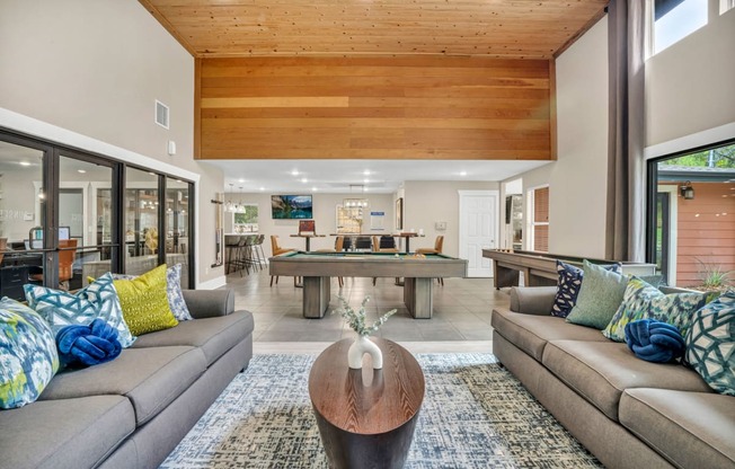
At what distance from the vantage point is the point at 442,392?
2.31 m

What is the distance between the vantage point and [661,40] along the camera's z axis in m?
3.51

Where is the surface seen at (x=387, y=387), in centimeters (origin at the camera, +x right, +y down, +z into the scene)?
(10, 76, 153)

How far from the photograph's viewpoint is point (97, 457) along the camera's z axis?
1174 millimetres

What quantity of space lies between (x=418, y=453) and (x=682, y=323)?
1728 millimetres

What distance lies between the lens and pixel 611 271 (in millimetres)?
2588

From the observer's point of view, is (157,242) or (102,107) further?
(157,242)

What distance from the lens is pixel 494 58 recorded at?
5332 millimetres

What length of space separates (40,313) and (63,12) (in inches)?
122

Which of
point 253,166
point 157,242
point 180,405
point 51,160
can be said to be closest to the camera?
point 180,405

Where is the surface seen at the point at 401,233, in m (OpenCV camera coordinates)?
(0.79, -0.01, 7.09)

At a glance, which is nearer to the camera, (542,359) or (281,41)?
(542,359)

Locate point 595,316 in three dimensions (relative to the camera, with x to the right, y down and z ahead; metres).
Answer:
(1.75, 0.63, 2.37)

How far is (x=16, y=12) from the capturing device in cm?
255

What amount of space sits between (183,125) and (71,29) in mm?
2042

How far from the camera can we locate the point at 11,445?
103cm

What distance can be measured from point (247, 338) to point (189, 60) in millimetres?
5022

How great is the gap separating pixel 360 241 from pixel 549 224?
4131 mm

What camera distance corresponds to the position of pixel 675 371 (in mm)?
1646

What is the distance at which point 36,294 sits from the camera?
5.65 feet

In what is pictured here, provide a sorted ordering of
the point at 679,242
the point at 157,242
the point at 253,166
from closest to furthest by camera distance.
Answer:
the point at 679,242 → the point at 157,242 → the point at 253,166

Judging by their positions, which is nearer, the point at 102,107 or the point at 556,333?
the point at 556,333

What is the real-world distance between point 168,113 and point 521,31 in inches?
216
